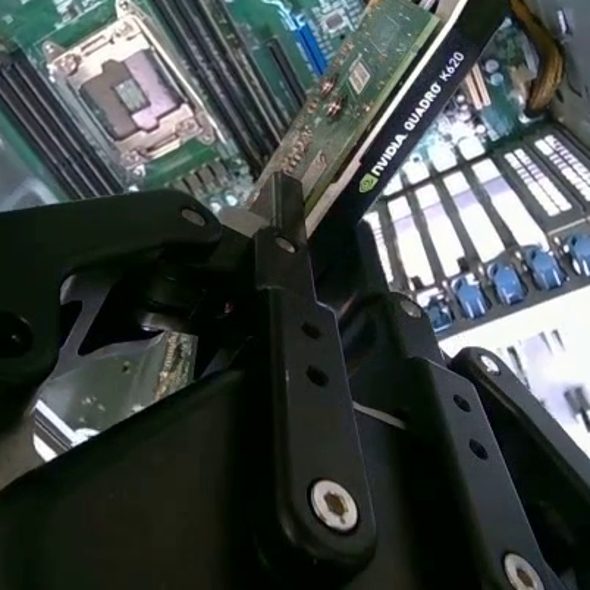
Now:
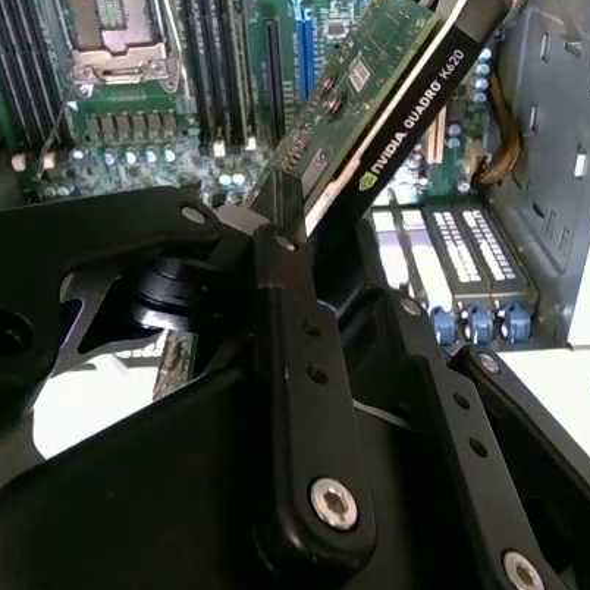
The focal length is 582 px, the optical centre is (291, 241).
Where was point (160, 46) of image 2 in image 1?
[184, 106]
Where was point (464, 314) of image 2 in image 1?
[565, 248]
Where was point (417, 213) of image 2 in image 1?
[488, 162]
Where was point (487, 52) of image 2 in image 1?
out of view
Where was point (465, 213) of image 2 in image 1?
[538, 143]
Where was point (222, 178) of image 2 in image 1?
hidden
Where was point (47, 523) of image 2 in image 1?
on the gripper
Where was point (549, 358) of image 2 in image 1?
out of view
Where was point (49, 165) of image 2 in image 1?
hidden
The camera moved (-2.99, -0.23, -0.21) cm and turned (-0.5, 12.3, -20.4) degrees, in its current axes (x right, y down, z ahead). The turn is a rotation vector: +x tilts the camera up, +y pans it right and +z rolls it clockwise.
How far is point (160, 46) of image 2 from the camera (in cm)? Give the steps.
Match in image 1: (184, 106)
Lens distortion: small
With the camera's turn undone = (184, 106) rotated by (0.5, -12.3, 20.4) degrees = (110, 40)
Parallax in x = 110 − 160 = -50 px
Pixels from centre = 110 − 291 = -181 px
Depth = (focal length × move right − pixels from centre × move ahead) / parallax = (582 × (-2.99) − (-181) × (-0.21)) / (-50) = (-1740.18 − 38.01) / (-50) = -1778.19 / (-50) = 35.6 cm
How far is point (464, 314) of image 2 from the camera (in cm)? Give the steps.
Match in image 1: (565, 248)
Lens distortion: small
With the camera's turn undone = (565, 248) rotated by (0.5, -12.3, 20.4) degrees = (410, 310)
Parallax in x = 410 − 464 = -54 px
Pixels from centre = 410 − 291 = 119 px
Depth = (focal length × move right − pixels from centre × move ahead) / parallax = (582 × (-2.99) − 119 × (-0.21)) / (-54) = (-1740.18 − (-24.99)) / (-54) = -1715.19 / (-54) = 31.8 cm
